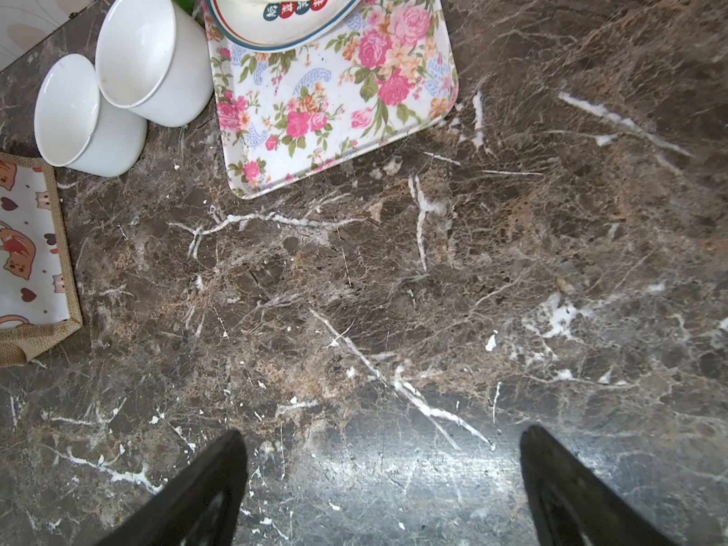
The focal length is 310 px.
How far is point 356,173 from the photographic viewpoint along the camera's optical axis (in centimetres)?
25.8

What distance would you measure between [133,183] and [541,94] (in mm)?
419

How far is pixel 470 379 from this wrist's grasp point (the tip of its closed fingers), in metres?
0.14

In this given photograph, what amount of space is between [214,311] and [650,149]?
0.37 m

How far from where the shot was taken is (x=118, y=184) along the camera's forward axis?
0.38m

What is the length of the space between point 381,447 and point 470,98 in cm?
25.9

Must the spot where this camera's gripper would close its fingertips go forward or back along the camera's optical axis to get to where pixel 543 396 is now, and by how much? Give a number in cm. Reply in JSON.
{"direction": "forward", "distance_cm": 10.3}

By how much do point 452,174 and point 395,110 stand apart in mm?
69

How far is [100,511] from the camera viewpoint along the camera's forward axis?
1.209ft

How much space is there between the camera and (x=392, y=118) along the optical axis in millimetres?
243

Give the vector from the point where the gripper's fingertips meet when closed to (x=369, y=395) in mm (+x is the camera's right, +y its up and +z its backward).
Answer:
(-1, -41, -152)

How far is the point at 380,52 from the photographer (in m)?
0.25

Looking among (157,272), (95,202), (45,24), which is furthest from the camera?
(45,24)

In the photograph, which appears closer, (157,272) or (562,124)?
(562,124)

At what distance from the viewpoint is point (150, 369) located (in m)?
0.34

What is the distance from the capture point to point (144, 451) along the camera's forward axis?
1.131 ft

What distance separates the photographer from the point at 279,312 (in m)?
0.28

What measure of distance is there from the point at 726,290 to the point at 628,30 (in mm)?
162

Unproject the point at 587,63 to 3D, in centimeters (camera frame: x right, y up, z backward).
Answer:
(15.0, 13.0, -19.4)

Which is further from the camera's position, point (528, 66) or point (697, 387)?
point (528, 66)

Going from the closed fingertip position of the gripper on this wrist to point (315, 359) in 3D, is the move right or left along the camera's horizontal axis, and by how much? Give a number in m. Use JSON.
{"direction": "left", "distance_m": 0.048}

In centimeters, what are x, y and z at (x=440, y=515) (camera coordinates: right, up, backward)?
(5.7, -16.6, -22.2)

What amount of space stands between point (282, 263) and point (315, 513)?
0.20 m

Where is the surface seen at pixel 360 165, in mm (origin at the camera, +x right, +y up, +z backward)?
(-2, 84, -257)

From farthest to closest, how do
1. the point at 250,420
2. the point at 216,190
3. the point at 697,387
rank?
the point at 216,190 > the point at 250,420 > the point at 697,387

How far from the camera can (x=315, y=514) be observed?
0.859 ft

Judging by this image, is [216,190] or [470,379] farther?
[216,190]
